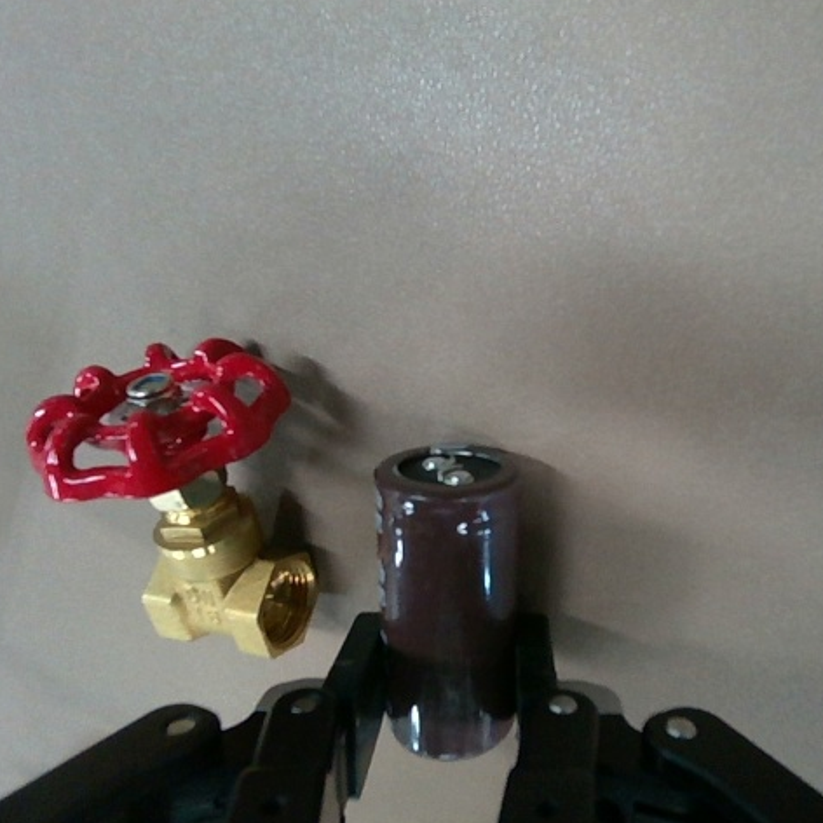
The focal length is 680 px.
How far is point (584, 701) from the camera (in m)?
0.118
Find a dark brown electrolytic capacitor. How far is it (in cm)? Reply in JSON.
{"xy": [445, 499], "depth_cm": 12.7}
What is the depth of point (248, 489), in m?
0.174
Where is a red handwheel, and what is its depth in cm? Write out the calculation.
Position in the image: (156, 412)
Endpoints: (31, 462), (277, 378)
Apparent size = √((277 − 31)² + (462 − 378)²) = 260 px
Real size ≈ 5.1 cm
Distance = focal length × real size ÷ apparent size = 680 × 5.1 ÷ 260 = 13.3 cm
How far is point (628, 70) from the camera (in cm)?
12.2
